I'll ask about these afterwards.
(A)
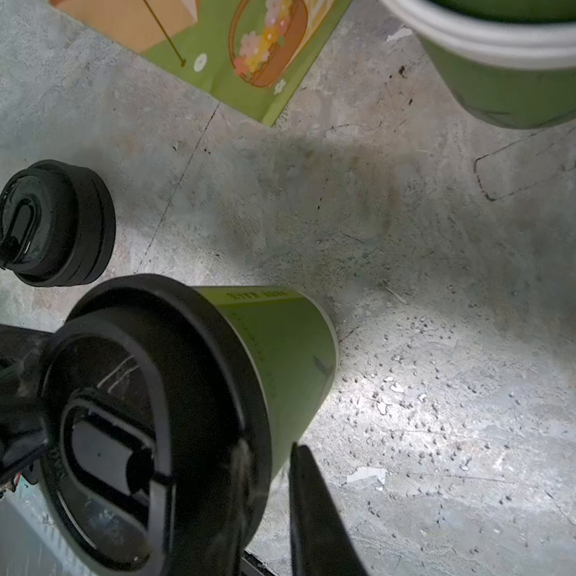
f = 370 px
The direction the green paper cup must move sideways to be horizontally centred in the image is left.
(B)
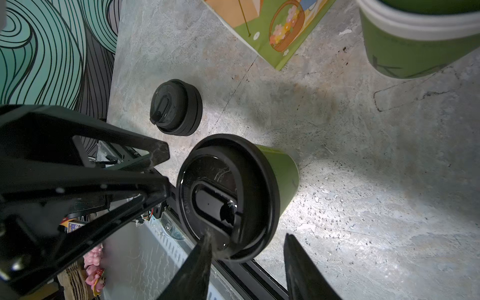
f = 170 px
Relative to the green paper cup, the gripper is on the left.
